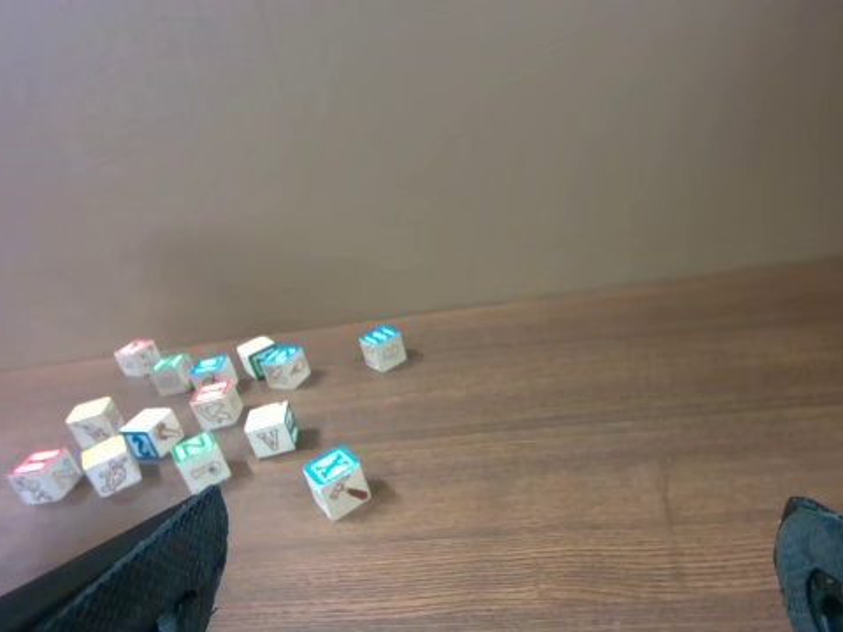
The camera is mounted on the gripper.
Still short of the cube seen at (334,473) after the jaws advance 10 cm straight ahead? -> Yes
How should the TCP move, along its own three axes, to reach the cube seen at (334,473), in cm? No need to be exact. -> Left by 11 cm, down by 17 cm, forward by 21 cm
